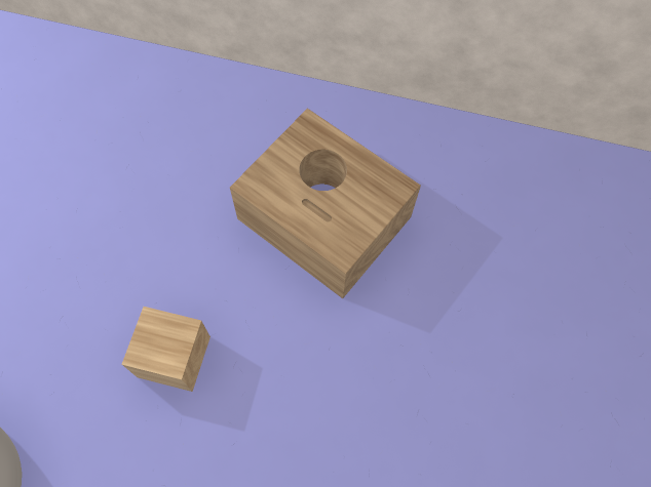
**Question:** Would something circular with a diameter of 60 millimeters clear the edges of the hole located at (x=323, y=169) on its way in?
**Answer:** no

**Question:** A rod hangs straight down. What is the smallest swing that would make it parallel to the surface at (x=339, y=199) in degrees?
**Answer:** 90°

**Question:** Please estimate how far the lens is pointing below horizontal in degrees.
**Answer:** 66°

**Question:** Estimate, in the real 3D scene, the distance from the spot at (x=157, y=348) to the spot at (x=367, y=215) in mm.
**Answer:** 207 millimeters

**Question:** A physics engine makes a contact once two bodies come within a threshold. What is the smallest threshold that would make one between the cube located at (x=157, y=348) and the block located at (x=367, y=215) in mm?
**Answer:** 103 millimeters

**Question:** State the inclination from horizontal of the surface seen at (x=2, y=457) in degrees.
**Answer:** 89°

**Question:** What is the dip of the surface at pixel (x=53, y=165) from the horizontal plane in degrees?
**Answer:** 0°

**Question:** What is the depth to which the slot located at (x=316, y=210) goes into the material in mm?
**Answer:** 4 millimeters

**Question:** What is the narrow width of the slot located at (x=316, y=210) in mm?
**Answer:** 7 millimeters

